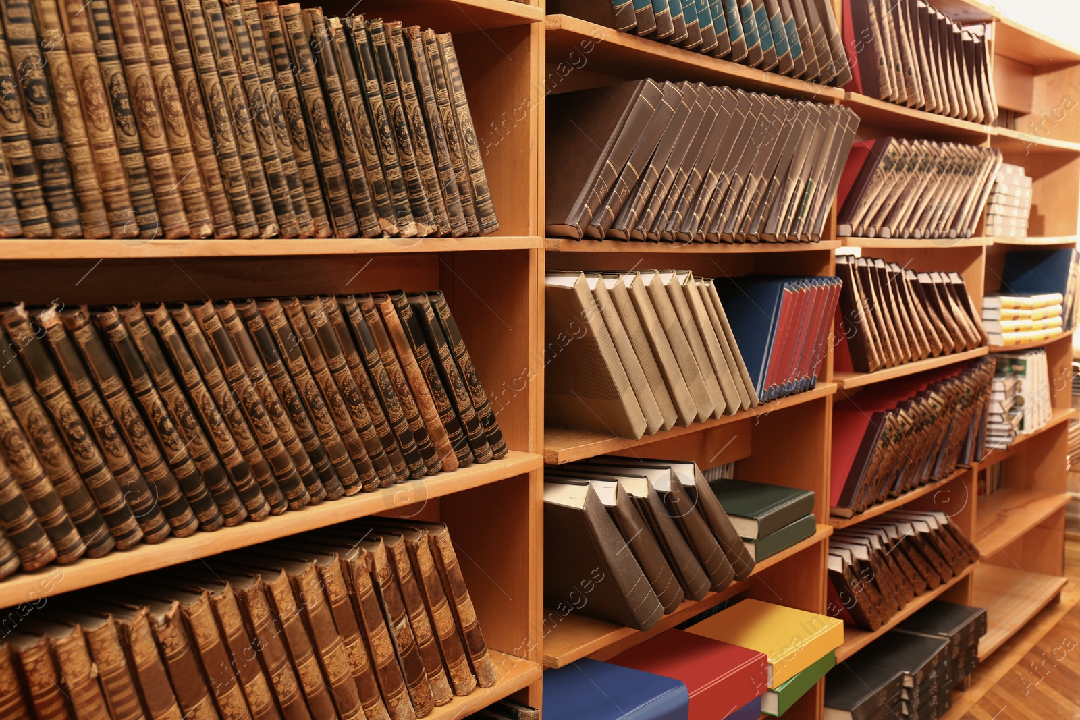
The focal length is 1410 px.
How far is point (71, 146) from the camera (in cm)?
137.1
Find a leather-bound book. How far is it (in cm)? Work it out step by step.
Pixel: (343, 126)
Opposite edges: (312, 7), (372, 237)
Size in the image = sqrt((372 - 312)**2 + (237 - 7)**2) = 238 px
True size ~ 26.1 cm
Depth = focal length * true size / size in the image = 1410 * 26.1 / 238 = 154.6 cm
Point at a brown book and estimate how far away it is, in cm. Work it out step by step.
Pixel: (163, 424)
Opposite edges: (100, 312), (219, 525)
Size in the image = sqrt((219 - 100)**2 + (525 - 312)**2) = 244 px
True size ~ 24.9 cm
Depth = focal length * true size / size in the image = 1410 * 24.9 / 244 = 143.9 cm
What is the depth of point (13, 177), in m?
1.345
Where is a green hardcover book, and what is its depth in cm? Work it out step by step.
Pixel: (761, 505)
Opposite edges: (721, 502), (813, 511)
Size in the image = sqrt((813 - 721)**2 + (511 - 502)**2) = 92 px
True size ~ 14.8 cm
Depth = focal length * true size / size in the image = 1410 * 14.8 / 92 = 226.8 cm
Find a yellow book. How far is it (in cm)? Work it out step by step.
Pixel: (775, 635)
Opposite edges: (688, 628), (842, 644)
Size in the image = sqrt((842 - 688)**2 + (644 - 628)**2) = 155 px
True size ~ 24.9 cm
Depth = focal length * true size / size in the image = 1410 * 24.9 / 155 = 226.5 cm
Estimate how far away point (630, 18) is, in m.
1.828
